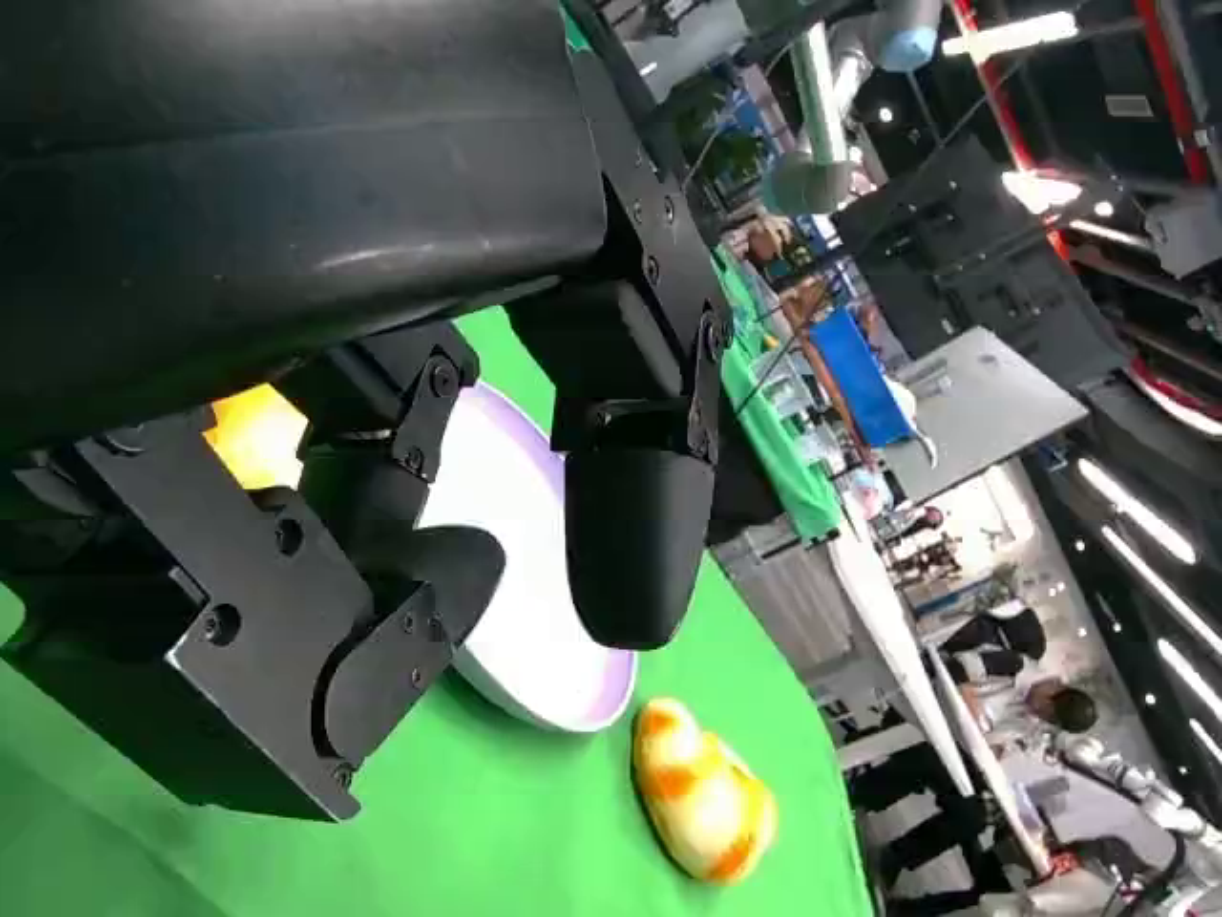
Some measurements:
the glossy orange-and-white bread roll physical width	9 cm
